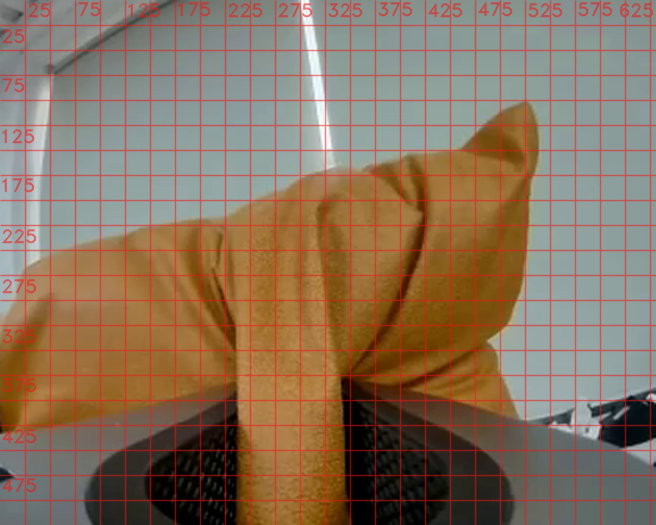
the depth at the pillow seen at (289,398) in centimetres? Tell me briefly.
The pillow seen at (289,398) sits 8.9 centimetres from the camera.
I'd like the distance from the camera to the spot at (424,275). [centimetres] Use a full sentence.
The estimated depth of the spot at (424,275) from the camera is 10.2 centimetres.
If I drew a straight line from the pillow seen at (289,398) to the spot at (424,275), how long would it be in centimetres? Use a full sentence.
Taking depth into account, the pillow seen at (289,398) and the spot at (424,275) are 5.9 centimetres apart.
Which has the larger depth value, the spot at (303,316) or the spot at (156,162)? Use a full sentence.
When the spot at (303,316) and the spot at (156,162) are compared by camera distance, the farther is the spot at (156,162).
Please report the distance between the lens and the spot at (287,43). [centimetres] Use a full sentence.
Judging by eye, the spot at (287,43) is 100.1 centimetres from the camera.
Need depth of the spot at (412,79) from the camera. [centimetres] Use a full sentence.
Relative to the camera, the spot at (412,79) sits at a depth of 91.8 centimetres.
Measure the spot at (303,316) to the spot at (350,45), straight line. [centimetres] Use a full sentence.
In the real scene, the spot at (303,316) and the spot at (350,45) are separated by 117.3 centimetres, point to point.
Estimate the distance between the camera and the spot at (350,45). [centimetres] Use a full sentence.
The distance between the camera and the spot at (350,45) comes out to 94.7 centimetres.
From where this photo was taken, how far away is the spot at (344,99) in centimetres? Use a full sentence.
Judging by eye, the spot at (344,99) is 97.0 centimetres from the camera.
